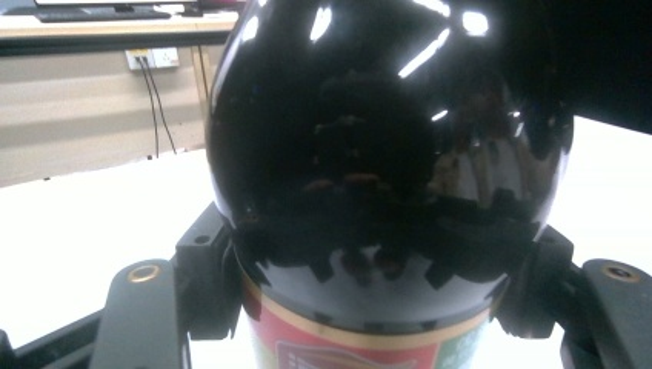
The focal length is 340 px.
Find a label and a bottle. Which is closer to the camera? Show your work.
Label: pixel (297, 343), depth: about 7.2 cm
Bottle: pixel (389, 128), depth: about 4.9 cm
Compare the depths: 4.9 < 7.2
Answer: bottle
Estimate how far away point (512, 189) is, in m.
0.053
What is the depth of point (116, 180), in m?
0.372
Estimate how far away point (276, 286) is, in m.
0.067
